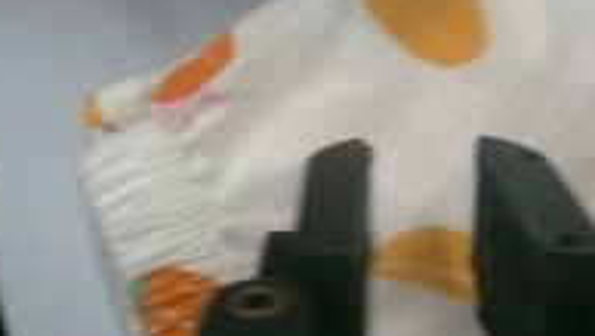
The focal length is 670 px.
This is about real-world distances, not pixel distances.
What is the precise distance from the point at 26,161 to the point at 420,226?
0.128 m

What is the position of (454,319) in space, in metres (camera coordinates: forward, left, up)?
(0.109, -0.026, -0.025)

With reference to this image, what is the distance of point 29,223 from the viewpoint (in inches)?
7.42

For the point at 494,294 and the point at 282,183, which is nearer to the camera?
the point at 494,294

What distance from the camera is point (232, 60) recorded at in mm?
145

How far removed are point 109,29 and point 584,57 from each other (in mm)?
150

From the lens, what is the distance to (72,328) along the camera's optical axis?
0.170 meters

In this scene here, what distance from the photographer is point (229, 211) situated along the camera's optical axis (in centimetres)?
12.6

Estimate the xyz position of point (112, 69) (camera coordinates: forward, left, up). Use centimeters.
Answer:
(21.2, 5.6, 3.1)

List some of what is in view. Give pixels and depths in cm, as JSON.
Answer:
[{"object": "cloth", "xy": [568, 50], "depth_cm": 13.9}]

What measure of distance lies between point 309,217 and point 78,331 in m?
0.108

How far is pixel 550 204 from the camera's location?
78 millimetres

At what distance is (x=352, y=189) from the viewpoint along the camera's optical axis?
89 millimetres

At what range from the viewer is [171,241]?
0.129m

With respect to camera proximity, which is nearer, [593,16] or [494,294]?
[494,294]

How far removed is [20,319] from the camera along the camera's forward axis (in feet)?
0.571

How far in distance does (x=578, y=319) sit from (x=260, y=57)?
9.3 centimetres

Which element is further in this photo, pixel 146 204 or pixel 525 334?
pixel 146 204
